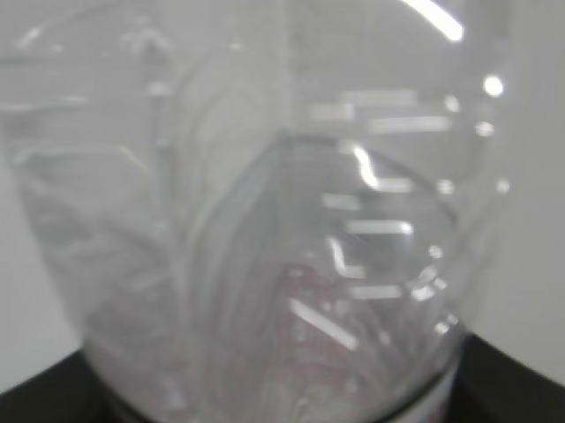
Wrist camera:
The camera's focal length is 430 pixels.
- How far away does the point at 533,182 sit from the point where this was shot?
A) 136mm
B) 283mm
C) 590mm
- B
